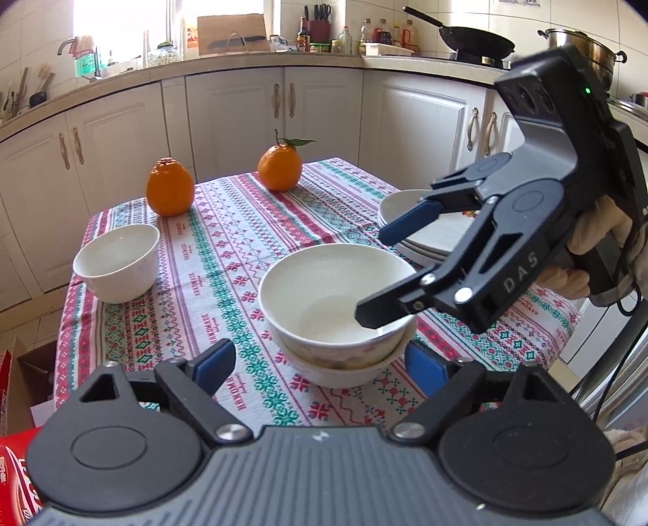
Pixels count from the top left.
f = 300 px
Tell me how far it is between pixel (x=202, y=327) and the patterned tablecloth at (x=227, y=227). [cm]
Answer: Best guess: 18.4 cm.
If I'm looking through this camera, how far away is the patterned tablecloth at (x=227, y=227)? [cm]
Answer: 39.9 cm or so.
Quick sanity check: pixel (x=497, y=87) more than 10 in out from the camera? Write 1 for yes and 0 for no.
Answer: 0
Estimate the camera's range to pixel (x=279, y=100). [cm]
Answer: The depth is 100.5 cm.
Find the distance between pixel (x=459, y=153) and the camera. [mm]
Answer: Maybe 843 mm.
